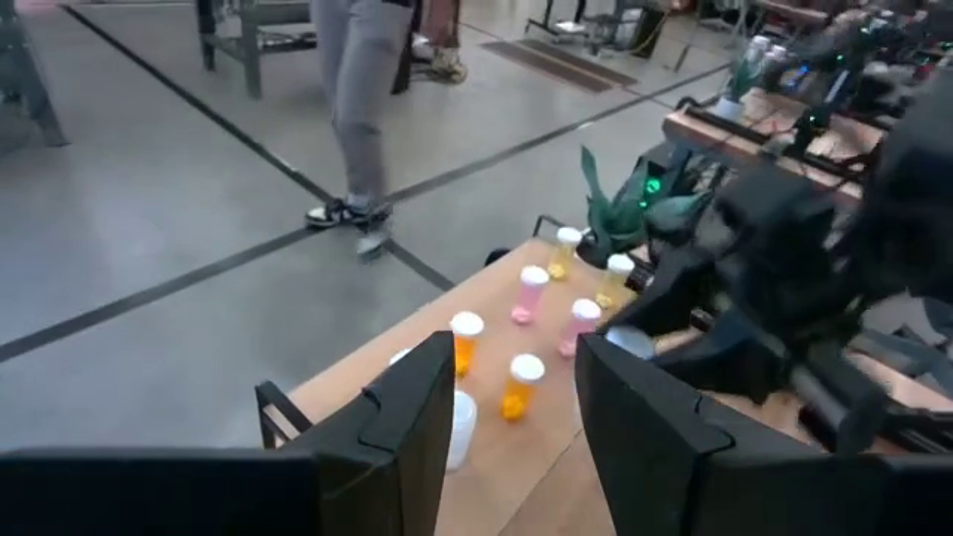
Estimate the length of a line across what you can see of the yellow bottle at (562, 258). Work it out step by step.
Physical size ≈ 6.5 cm
Edges: (557, 280), (571, 228)
Size in pixels = √((571 - 557)² + (280 - 228)²) = 54 px
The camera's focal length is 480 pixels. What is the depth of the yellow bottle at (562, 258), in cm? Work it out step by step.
Distance from the camera = focal length · physical size / size in pixels = 480 · 6.5 / 54 = 57.8 cm
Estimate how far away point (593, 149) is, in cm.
348.3
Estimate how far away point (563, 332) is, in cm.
51.3
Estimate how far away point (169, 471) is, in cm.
3.4
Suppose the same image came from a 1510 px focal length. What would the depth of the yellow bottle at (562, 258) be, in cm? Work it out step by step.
Distance from the camera = focal length · physical size / size in pixels = 1510 · 6.5 / 54 = 181.8 cm
